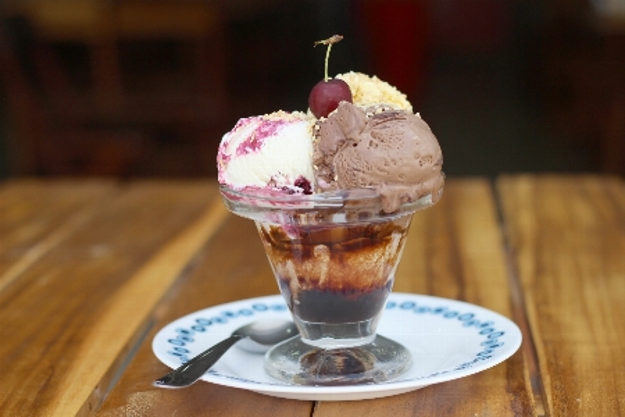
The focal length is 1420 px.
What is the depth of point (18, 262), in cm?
91.1
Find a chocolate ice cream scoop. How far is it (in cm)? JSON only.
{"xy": [378, 154], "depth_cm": 64.7}
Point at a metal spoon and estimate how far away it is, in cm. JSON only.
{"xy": [213, 355], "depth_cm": 66.6}
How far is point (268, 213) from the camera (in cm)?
65.8
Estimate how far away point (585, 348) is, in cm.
70.9
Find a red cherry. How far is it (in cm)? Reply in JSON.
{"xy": [328, 96], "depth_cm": 66.8}
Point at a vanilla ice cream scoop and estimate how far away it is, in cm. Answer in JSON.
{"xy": [268, 153], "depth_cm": 66.7}
